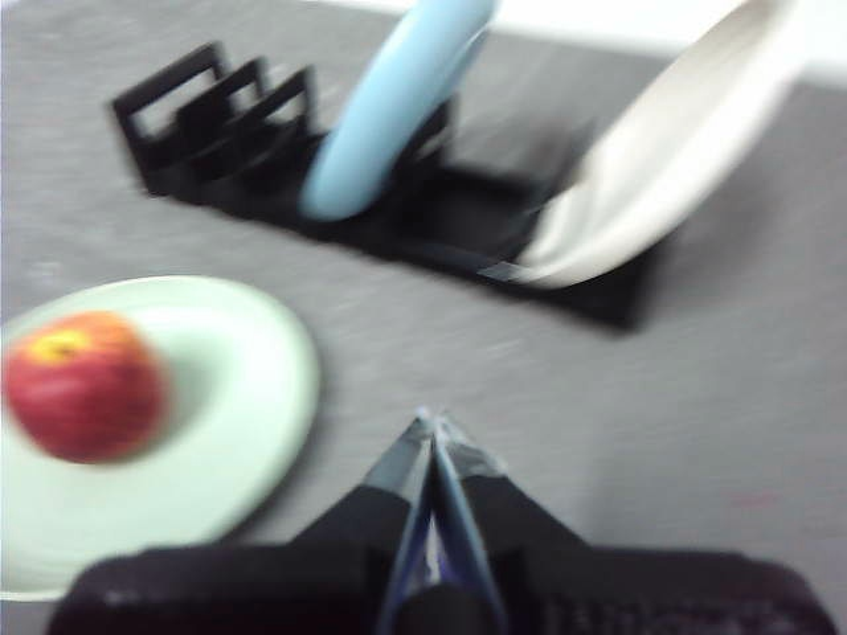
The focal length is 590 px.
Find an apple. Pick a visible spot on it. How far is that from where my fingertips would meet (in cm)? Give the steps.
Where the fingertips would meet: at (433, 431), depth ~ 13.4 cm
Apple: at (82, 385), depth ~ 26.8 cm
Forward = object depth - fingertip depth = 26.8 - 13.4 = 13.4 cm
Right of the fingertips ~ -15.7 cm
Down from the fingertips ~ 0.5 cm
Distance = sqrt(forward**2 + right**2 + down**2) = sqrt(13.4**2 + (-15.7)**2 + 0.5**2) = 20.6 cm
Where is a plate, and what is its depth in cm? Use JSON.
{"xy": [232, 396], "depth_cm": 34.3}
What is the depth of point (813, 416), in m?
0.336
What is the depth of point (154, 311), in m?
0.373
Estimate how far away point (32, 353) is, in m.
0.277
